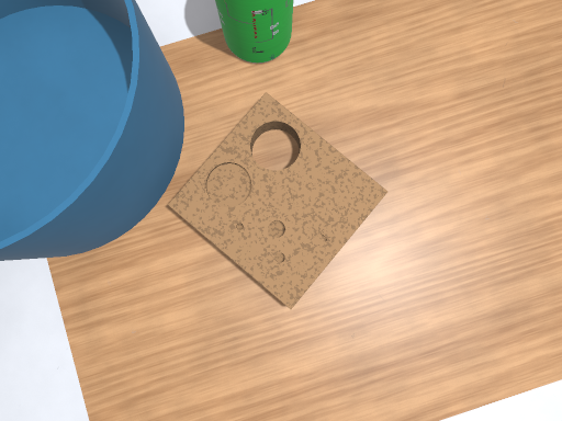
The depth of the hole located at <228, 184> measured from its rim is 5 millimeters.
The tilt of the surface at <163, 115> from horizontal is 89°.
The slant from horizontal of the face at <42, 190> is 0°.
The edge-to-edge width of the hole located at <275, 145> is 45 millimeters.
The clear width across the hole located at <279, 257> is 9 millimeters.
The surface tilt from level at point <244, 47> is 90°.
